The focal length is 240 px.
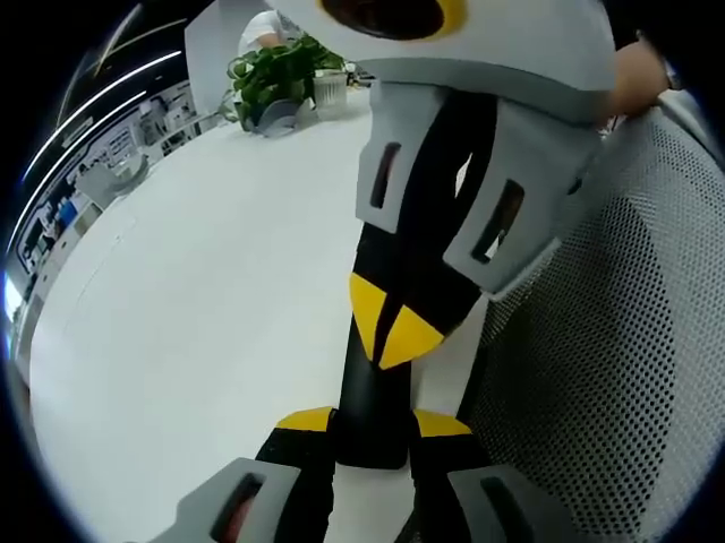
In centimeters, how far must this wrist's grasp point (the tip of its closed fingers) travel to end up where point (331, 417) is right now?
3.6

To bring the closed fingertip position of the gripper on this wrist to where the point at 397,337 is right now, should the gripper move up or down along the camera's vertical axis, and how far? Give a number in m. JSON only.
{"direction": "up", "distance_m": 0.030}

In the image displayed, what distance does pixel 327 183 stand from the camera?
269 millimetres

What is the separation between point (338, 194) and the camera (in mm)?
254

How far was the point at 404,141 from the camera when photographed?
3.01 inches

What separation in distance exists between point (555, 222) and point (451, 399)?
0.113 m

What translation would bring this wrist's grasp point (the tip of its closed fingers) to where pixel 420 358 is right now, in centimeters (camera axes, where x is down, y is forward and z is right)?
(-0.8, 1.9, 3.1)

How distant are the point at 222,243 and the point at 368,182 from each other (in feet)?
0.638

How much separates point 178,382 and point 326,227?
0.188 meters

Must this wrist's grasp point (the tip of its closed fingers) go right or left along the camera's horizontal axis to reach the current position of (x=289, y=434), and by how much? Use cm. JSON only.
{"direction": "left", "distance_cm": 3.0}

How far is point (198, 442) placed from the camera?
0.101 m

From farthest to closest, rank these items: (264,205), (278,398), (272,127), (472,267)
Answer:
1. (272,127)
2. (264,205)
3. (278,398)
4. (472,267)

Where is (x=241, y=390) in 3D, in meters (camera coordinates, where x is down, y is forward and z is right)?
(0.065, 0.128, -0.086)

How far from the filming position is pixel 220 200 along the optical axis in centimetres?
26.3

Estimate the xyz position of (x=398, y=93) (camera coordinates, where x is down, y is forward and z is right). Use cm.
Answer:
(-7.6, 6.8, 0.9)

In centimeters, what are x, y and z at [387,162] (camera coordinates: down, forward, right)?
(-5.2, 8.7, 0.5)

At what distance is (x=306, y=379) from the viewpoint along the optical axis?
0.443 ft

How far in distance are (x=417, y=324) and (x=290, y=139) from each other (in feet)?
1.590

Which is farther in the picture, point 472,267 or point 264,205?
point 264,205

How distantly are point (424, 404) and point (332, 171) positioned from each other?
0.292 metres

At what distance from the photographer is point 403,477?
0.328ft

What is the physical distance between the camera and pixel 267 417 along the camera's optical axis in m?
0.119

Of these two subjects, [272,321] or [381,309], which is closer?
[381,309]

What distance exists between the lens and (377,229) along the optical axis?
0.097 m

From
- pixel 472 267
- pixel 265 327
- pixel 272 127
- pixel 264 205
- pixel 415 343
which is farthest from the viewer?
pixel 272 127

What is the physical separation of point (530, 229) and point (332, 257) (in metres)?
0.159
